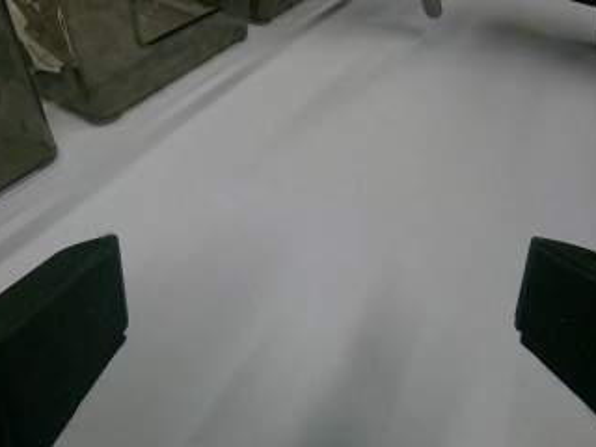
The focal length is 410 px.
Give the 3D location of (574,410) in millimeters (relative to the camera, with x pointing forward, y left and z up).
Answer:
(149, -100, -68)

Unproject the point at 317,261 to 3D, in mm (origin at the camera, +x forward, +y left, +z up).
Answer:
(178, -8, -17)

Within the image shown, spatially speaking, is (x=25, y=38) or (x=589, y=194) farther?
(x=589, y=194)

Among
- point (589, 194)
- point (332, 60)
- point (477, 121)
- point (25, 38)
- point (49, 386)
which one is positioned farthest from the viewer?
point (332, 60)

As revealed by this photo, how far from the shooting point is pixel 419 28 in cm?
36.0

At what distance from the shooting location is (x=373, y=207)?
205 millimetres

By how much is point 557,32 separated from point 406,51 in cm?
18.2

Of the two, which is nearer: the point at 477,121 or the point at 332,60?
the point at 477,121

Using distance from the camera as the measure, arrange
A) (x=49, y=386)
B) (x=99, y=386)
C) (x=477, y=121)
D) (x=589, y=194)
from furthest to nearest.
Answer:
1. (x=477, y=121)
2. (x=589, y=194)
3. (x=99, y=386)
4. (x=49, y=386)

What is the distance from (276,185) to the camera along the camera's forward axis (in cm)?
20.6

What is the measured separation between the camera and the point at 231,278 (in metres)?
0.166

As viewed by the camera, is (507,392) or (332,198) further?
(332,198)

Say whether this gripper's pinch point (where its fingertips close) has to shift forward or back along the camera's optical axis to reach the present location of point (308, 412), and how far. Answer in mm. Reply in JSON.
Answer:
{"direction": "forward", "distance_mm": 22}

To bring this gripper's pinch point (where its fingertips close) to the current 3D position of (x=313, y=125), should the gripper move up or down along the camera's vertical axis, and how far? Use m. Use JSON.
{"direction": "up", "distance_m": 0.067}

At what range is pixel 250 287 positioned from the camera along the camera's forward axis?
0.540ft

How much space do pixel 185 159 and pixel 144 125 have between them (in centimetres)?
3.7

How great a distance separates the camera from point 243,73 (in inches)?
10.79

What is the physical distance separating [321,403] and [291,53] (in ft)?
0.823

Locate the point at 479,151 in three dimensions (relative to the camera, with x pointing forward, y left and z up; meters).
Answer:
(0.249, -0.110, 0.044)

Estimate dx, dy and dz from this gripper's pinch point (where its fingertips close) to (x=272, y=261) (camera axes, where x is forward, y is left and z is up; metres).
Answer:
(0.061, 0.017, -0.009)

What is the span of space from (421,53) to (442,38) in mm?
43

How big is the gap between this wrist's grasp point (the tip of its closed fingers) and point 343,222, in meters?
0.084

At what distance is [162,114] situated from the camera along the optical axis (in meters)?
0.233

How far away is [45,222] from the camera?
0.172 m

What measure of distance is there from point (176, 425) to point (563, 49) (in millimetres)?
431

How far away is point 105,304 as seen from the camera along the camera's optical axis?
0.249 feet

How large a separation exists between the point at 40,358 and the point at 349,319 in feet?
0.389
